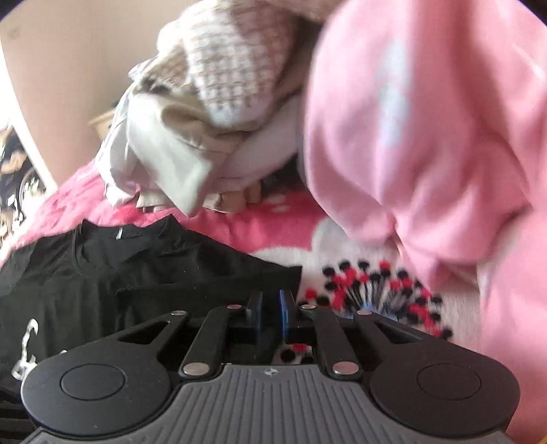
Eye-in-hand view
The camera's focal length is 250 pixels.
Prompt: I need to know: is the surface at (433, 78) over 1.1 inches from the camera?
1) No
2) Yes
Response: 2)

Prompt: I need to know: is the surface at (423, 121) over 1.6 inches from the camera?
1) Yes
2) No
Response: 1)

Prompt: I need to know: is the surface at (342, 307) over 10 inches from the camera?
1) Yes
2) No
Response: 2)

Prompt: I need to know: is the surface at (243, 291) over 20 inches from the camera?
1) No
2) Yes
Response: 1)

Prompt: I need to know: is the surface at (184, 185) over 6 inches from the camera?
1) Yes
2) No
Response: 1)

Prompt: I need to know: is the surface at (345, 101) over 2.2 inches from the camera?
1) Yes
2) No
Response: 1)

